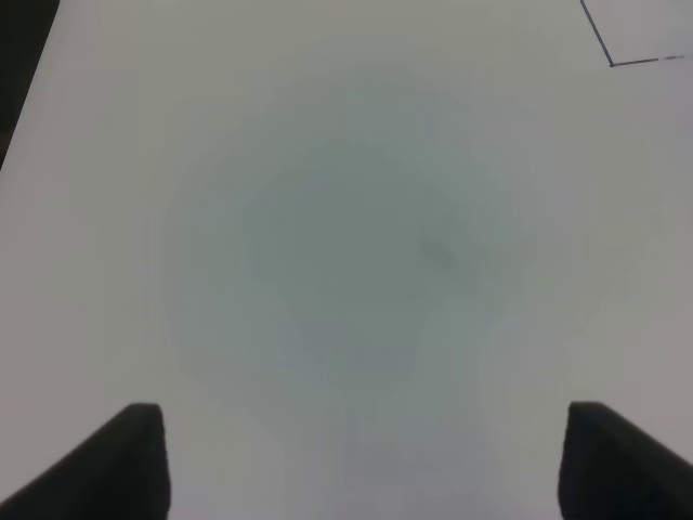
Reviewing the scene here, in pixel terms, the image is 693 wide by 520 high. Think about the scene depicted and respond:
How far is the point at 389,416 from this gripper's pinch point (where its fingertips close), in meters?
0.26

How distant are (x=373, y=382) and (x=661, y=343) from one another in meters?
0.17

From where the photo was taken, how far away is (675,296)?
401 millimetres

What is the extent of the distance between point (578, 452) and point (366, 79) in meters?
0.43

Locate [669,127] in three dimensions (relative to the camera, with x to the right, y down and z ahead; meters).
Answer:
(0.224, -0.097, 0.468)

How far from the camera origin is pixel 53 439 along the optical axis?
1.240 feet

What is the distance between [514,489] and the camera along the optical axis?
0.35 meters

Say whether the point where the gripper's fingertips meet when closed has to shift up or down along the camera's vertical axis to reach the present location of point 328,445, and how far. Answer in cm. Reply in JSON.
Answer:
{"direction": "down", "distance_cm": 7.1}

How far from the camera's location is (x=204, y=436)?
14.72 inches

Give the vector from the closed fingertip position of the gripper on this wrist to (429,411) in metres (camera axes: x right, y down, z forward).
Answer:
(0.040, 0.053, 0.250)

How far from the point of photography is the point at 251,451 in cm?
36.8

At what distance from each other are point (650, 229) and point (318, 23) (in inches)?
12.11

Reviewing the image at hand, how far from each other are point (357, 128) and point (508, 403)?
229mm

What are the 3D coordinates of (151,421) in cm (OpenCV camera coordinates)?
(-3.4, 2.7, 11.2)

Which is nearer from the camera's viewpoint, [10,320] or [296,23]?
[10,320]

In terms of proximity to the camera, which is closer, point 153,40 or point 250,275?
point 250,275

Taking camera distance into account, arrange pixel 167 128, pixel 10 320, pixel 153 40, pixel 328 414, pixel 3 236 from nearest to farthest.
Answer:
pixel 328 414
pixel 10 320
pixel 3 236
pixel 167 128
pixel 153 40

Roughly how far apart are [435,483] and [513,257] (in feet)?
0.50

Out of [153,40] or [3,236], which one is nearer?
[3,236]

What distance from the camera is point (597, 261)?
1.367ft

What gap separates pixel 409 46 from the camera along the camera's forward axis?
52.8 cm

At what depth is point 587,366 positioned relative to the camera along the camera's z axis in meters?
0.38

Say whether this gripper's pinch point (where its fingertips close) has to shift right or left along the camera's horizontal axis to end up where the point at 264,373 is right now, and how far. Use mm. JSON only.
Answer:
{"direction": "left", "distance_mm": 56}

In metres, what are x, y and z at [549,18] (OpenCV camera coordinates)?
(0.159, -0.197, 0.534)

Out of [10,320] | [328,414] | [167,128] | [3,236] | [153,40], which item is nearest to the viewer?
[328,414]

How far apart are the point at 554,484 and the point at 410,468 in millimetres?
76

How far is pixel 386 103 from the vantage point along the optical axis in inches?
19.58
